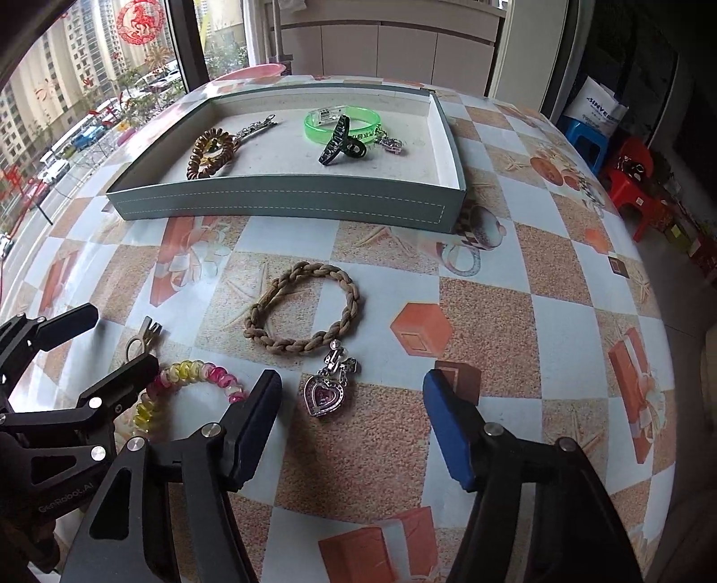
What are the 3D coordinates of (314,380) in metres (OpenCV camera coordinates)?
(-0.017, 0.033, 0.122)

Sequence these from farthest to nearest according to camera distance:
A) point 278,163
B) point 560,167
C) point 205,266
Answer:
point 560,167 > point 278,163 > point 205,266

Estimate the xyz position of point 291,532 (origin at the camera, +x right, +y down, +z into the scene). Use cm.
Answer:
(-2.6, 10.0, 8.9)

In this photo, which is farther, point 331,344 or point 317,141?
point 317,141

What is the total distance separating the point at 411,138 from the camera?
9.01 inches

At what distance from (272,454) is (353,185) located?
14.5 cm

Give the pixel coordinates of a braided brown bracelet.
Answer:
(305,310)

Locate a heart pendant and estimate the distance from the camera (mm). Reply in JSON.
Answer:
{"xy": [326, 390], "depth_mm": 119}

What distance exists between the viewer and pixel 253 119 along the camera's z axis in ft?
0.868

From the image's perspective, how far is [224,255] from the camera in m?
0.161

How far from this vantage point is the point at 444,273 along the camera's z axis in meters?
0.154

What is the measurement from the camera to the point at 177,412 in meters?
0.114

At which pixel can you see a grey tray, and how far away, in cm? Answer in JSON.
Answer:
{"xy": [287, 202], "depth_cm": 16.3}

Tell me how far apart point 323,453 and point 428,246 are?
130mm

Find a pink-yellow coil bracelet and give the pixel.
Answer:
(188, 390)

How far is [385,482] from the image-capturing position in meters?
0.102

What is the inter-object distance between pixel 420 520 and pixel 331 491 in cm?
4.3

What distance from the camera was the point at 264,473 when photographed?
103 mm

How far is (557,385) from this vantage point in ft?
0.391

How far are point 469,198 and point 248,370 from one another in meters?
0.193

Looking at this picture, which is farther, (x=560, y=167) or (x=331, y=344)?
(x=560, y=167)
